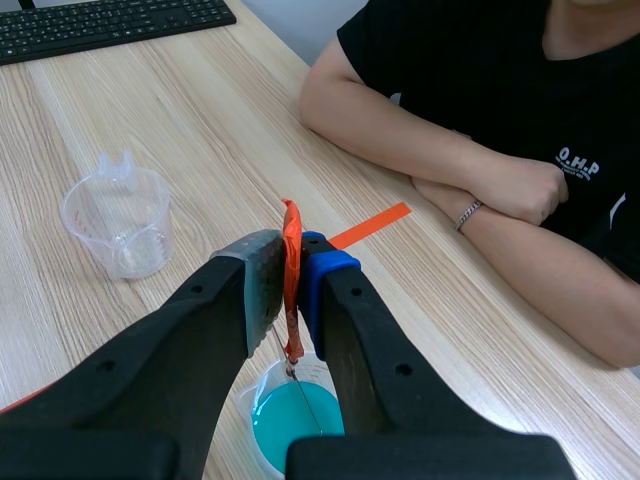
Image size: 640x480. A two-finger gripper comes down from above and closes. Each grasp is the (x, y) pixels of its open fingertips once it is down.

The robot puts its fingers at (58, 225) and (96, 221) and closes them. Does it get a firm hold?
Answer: Yes

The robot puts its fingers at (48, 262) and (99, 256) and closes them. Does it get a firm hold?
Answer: No

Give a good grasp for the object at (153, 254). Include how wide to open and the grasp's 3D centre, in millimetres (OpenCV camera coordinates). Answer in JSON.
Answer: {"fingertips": [[149, 214], [187, 206]], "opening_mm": 38, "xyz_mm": [-163, -29, 403]}

